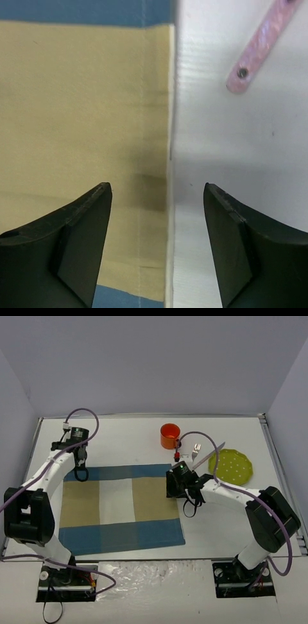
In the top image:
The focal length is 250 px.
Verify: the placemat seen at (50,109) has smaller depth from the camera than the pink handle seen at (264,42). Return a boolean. false
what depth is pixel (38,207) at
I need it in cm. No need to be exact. about 20 centimeters
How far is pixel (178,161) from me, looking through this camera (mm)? about 175 millimeters
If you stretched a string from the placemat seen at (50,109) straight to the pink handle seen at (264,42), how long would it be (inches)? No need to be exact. about 6 inches
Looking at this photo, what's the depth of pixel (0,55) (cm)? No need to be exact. about 18 centimeters
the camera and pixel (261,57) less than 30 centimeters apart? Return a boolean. true
